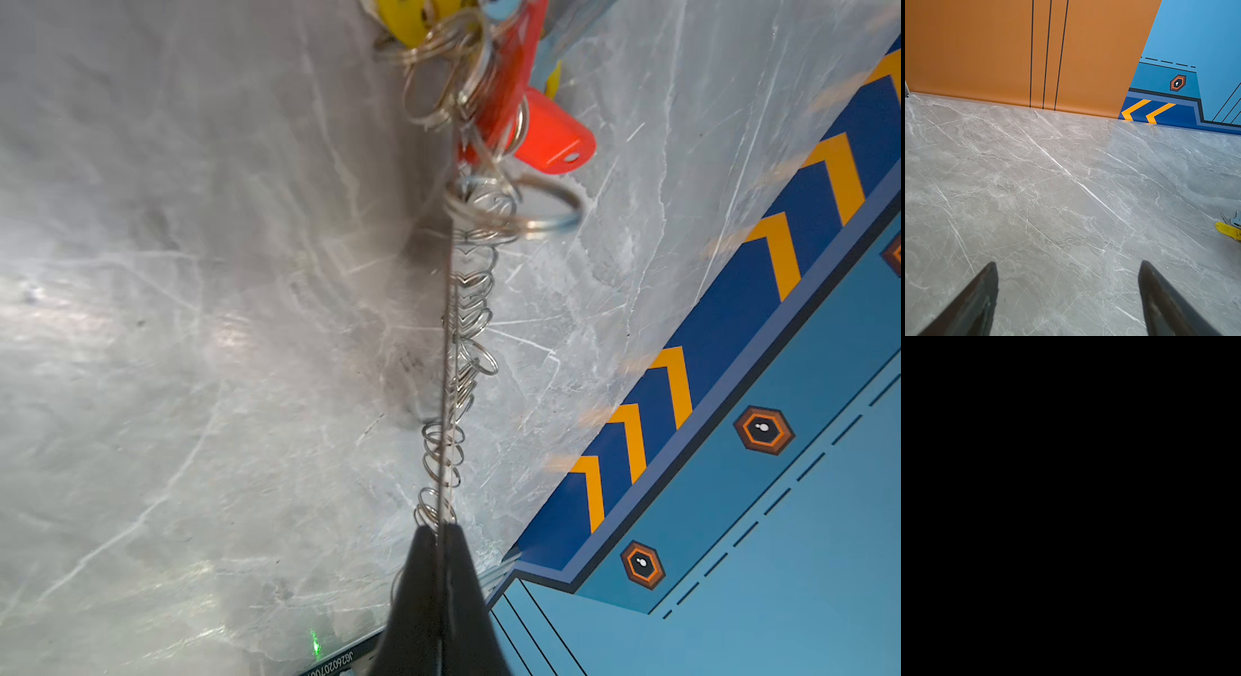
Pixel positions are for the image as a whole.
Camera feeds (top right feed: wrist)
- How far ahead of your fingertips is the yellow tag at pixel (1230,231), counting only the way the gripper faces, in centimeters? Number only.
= 19.6
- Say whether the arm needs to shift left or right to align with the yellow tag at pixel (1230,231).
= right
